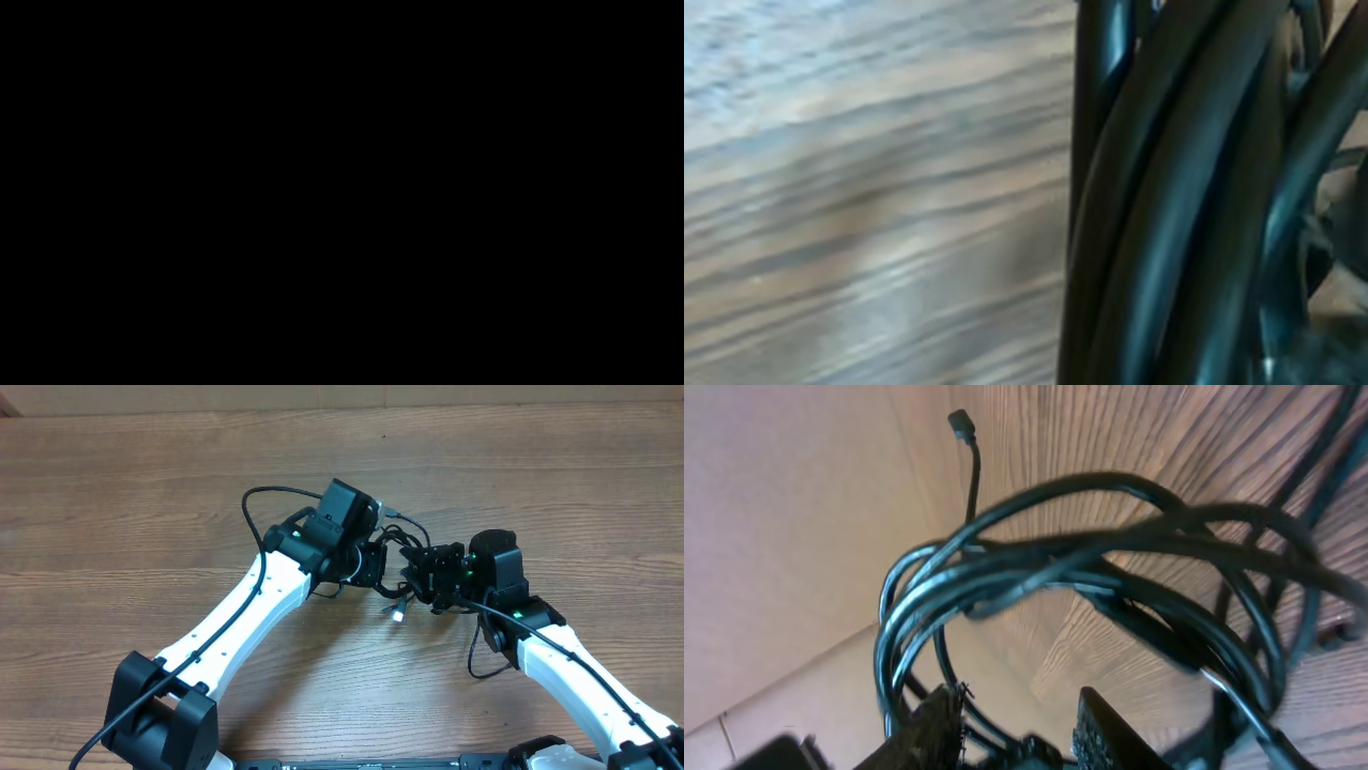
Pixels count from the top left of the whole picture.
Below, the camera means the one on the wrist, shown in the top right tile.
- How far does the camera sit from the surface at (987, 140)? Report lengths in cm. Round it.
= 23
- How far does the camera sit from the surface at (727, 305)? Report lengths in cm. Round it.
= 21
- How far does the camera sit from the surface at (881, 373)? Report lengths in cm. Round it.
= 22
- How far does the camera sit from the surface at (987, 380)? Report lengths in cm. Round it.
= 23
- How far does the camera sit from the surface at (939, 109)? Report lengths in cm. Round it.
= 23
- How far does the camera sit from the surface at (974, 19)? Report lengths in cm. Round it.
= 23
